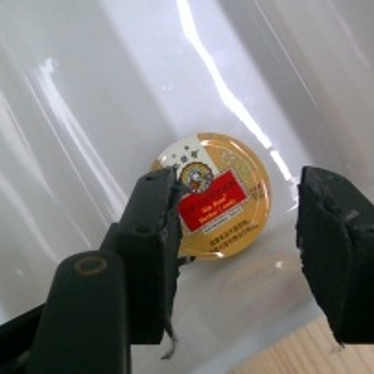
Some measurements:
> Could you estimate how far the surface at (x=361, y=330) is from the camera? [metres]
Approximately 0.079 metres.
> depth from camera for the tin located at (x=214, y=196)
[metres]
Approximately 0.214 metres.
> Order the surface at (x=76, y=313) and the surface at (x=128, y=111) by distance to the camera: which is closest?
The surface at (x=76, y=313).
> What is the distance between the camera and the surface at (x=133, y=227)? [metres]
Approximately 0.080 metres.
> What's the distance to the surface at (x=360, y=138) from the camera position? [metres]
Approximately 0.242 metres.
